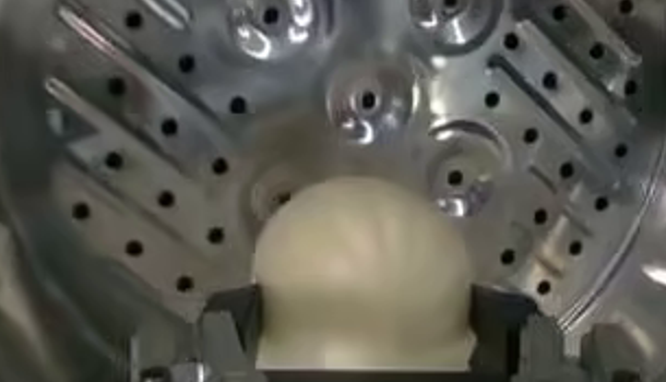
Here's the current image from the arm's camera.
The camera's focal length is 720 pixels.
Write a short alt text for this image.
A smooth, pale rounded object sits between dark gripper jaws in front of a shiny metal surface dotted with holes.
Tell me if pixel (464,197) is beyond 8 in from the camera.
yes
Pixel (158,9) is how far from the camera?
Roughly 10 in from the viewpoint.
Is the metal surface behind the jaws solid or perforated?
It is perforated, with many small round holes in it.
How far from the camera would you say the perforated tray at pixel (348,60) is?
Depth: 11 in.
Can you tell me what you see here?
I see a cream-coloured, dome-shaped object at the bottom of the view between two dark jaws, with a shiny, perforated metal surface with raised ridges behind it.
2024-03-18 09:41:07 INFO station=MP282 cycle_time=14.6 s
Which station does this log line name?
The log line names station MP282.
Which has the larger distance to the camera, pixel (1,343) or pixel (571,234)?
It's pixel (571,234).
